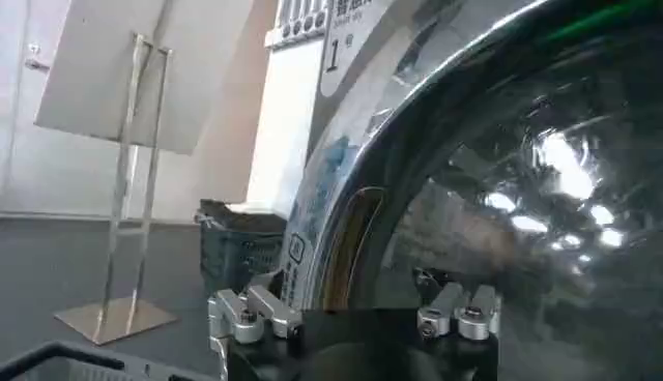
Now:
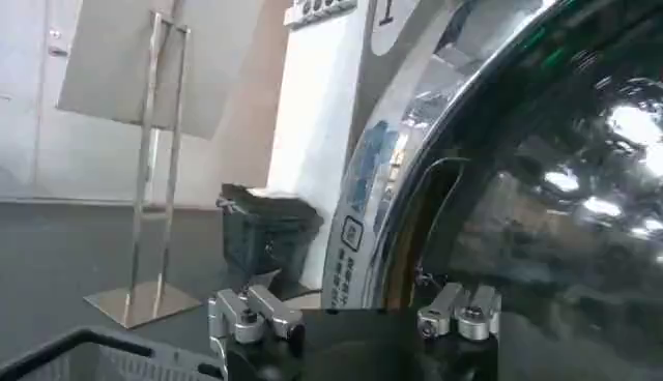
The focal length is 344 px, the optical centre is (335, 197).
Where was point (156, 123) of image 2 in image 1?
[135, 140]
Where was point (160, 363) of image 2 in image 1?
[131, 376]
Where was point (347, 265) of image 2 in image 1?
[293, 275]
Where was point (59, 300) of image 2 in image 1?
[27, 317]
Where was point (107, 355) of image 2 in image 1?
[77, 369]
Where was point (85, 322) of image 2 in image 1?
[55, 337]
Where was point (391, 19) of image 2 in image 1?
[335, 67]
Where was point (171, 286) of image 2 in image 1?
[145, 302]
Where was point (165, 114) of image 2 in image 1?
[144, 131]
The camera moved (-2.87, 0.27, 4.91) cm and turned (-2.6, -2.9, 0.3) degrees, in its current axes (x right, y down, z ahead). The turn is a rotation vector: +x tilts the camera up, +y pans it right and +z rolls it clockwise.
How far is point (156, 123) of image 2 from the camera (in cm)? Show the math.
Match in image 1: (135, 140)
Lens distortion: small
Without the rotation = (135, 140) rotated by (2.6, 2.9, -0.3) degrees = (156, 127)
Disparity in y = 127 - 123 = 4 px, too small to triangulate
Estimated depth ≈ 128.9 cm
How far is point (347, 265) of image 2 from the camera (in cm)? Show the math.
Match in image 1: (293, 275)
Lens distortion: small
Without the rotation = (293, 275) rotated by (2.6, 2.9, -0.3) degrees = (311, 259)
Disparity in x = 311 - 347 = -36 px
Pixels from centre = 311 - 335 = -24 px
Depth = (focal length · move right - pixels from centre · move ahead) / disparity = (344 · (-2.87) - (-24) · 4.91) / (-36) = (-987.28 - (-117.84)) / (-36) = -869.44 / (-36) = 24.2 cm
